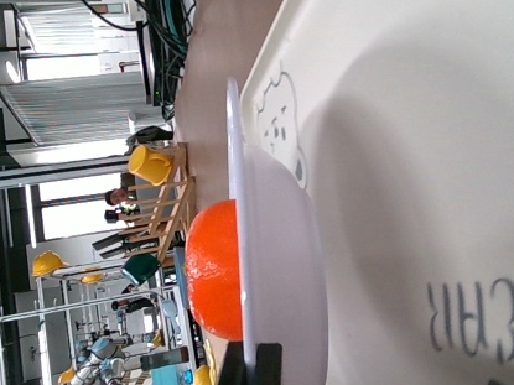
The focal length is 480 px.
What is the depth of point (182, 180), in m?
1.046
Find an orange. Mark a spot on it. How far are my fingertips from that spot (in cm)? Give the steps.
Where the fingertips would meet: at (255, 367), depth ≈ 16.4 cm
Orange: at (211, 249), depth ≈ 22.7 cm
Ahead = object depth - fingertip depth = 22.7 - 16.4 = 6.3 cm
Right of the fingertips ≈ -2.5 cm
Down from the fingertips ≈ -3.3 cm
Distance = sqrt(ahead^2 + right^2 + down^2) = sqrt(6.3^2 + (-2.5)^2 + (-3.3)^2) = 7.5 cm
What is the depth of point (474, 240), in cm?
17.6
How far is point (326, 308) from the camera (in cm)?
17.7
